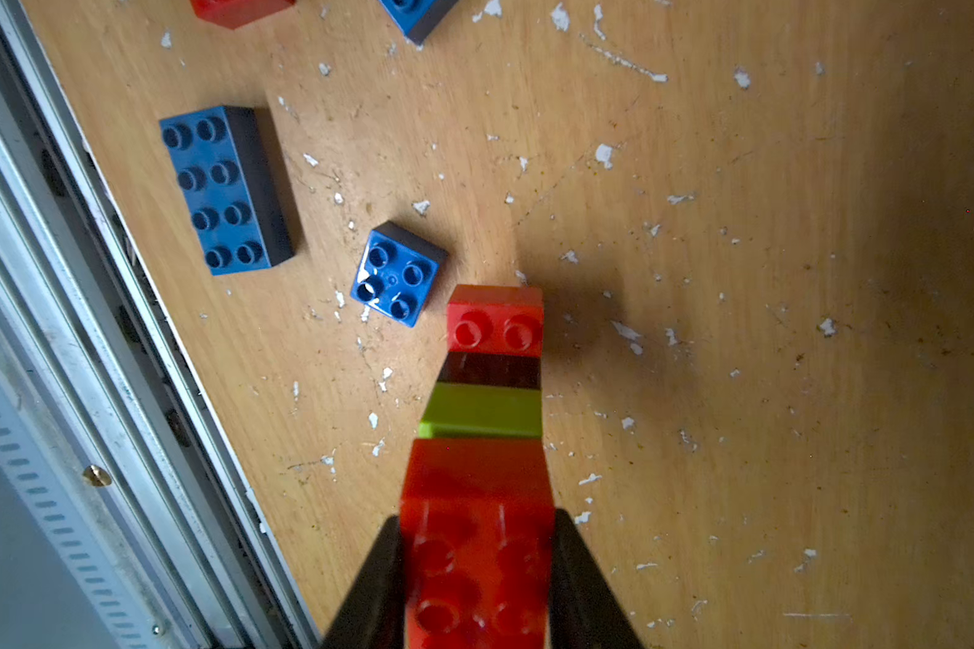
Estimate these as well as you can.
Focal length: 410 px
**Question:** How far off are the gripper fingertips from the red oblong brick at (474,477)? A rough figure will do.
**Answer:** about 2 centimetres

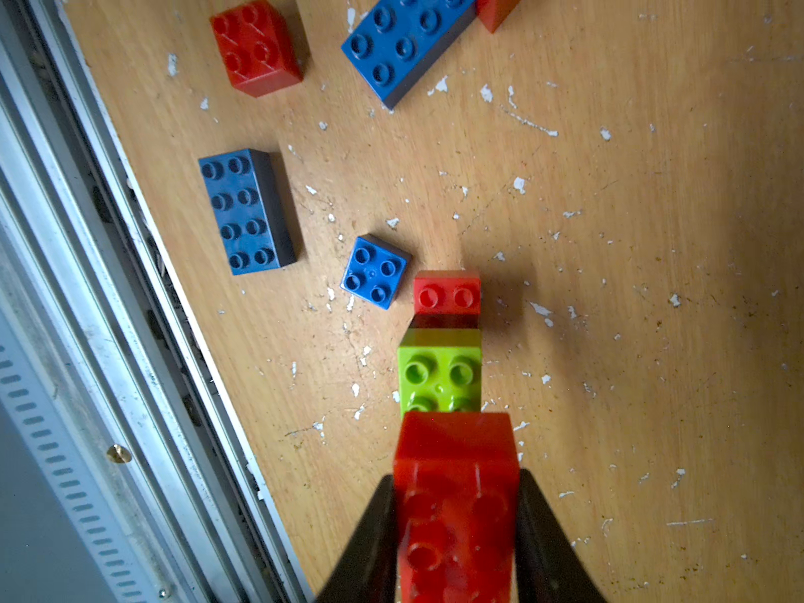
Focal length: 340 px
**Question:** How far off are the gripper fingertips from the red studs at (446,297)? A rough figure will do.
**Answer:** about 8 centimetres

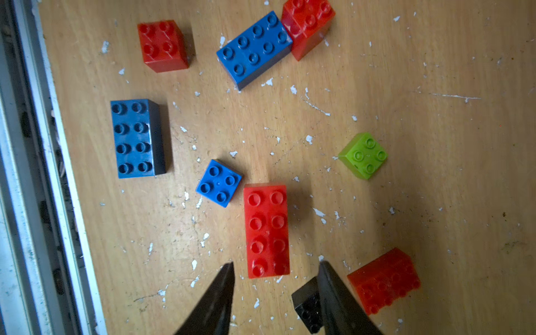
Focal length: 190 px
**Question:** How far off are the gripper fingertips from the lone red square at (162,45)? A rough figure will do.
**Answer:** about 18 centimetres

